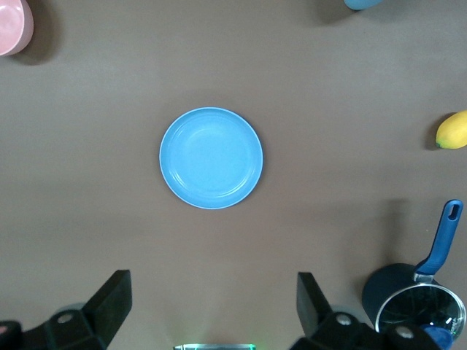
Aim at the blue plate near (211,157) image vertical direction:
up
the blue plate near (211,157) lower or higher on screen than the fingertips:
higher
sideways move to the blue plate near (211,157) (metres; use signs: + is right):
-0.03
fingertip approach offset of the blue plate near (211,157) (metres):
0.41
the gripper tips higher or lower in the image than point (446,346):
higher
